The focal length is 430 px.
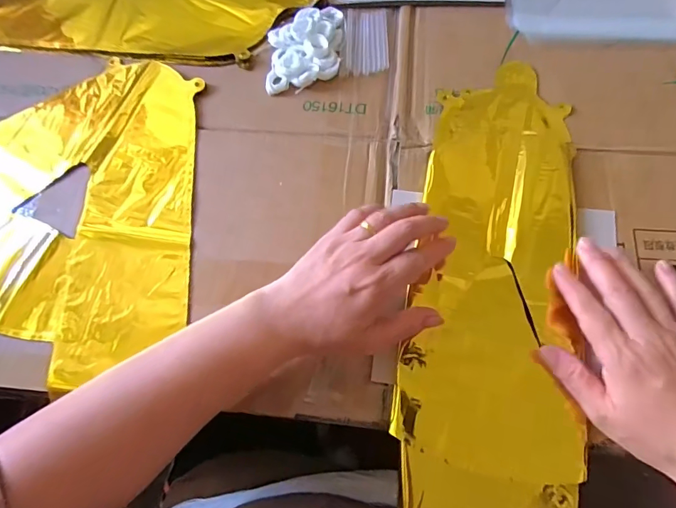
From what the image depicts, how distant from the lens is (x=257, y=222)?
0.393 metres

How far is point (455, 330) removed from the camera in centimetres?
34.9

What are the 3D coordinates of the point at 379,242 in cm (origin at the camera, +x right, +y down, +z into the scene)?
(3.1, -0.9, 30.7)

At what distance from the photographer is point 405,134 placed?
40.6 cm

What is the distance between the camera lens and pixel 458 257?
35.9cm

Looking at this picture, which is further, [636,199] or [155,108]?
[155,108]

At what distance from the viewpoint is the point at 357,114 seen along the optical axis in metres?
0.420

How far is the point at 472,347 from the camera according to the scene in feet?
1.134

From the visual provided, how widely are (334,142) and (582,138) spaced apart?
0.232 meters

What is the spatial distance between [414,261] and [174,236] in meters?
0.219

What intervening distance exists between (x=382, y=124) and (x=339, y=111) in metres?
0.046

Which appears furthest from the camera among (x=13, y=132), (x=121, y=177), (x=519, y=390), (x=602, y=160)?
(x=13, y=132)

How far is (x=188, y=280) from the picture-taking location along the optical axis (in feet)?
1.261

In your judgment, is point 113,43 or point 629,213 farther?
point 113,43

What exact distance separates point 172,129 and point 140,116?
0.132ft

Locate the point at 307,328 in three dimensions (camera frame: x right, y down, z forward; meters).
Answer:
(-0.020, 0.049, 0.299)

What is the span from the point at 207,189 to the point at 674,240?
0.412 metres

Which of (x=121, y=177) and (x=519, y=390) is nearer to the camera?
(x=519, y=390)

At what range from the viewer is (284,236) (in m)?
0.388

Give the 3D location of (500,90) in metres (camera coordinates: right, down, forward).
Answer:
(0.162, -0.163, 0.409)

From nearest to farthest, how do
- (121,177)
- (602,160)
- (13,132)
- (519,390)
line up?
(519,390)
(602,160)
(121,177)
(13,132)

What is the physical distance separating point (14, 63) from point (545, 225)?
1.992 feet

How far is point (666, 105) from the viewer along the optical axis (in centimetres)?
38.4
